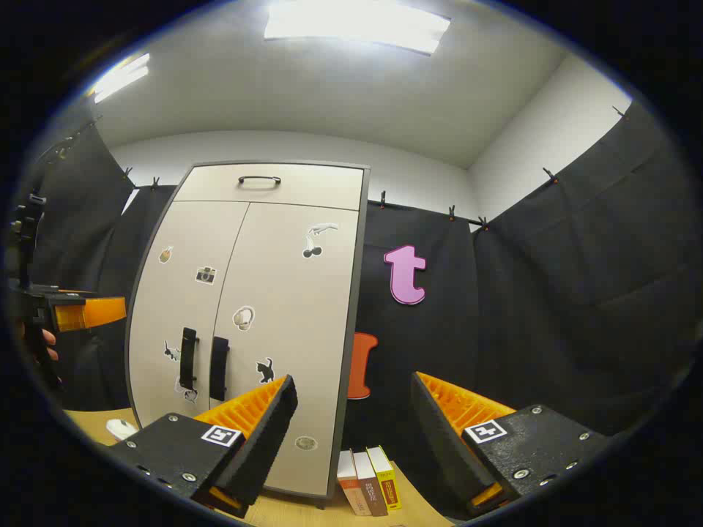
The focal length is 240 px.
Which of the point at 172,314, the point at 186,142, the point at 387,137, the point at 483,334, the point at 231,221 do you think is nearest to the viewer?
the point at 172,314

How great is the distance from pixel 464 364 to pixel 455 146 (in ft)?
7.630

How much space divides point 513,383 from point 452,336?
393mm

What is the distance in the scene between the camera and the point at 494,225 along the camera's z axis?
950mm

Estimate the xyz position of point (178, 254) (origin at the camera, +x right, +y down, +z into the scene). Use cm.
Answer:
(-39.6, -2.7, 43.1)

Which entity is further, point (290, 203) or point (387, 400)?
point (387, 400)

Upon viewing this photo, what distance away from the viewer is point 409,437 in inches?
28.66

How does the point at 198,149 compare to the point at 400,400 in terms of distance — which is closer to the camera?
the point at 400,400

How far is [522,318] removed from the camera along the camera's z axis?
2.116 feet

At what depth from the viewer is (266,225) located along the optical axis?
1.640 ft

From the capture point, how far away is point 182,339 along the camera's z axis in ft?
1.117

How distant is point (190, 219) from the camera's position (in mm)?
483

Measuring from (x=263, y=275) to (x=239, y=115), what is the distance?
2.063 meters

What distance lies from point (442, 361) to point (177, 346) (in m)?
0.960

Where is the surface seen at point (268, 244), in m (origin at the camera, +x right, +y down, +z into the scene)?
(-0.178, -0.048, 0.480)

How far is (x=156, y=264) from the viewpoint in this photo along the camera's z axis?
1.341 ft

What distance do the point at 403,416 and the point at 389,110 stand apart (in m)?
2.464

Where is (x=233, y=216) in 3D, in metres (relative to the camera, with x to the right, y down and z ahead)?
(-0.282, -0.131, 0.505)

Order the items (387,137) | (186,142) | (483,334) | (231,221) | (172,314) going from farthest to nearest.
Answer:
1. (387,137)
2. (186,142)
3. (483,334)
4. (231,221)
5. (172,314)

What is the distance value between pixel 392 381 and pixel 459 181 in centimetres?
218.5

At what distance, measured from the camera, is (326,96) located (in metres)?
1.479

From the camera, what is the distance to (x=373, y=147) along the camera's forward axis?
2129 mm
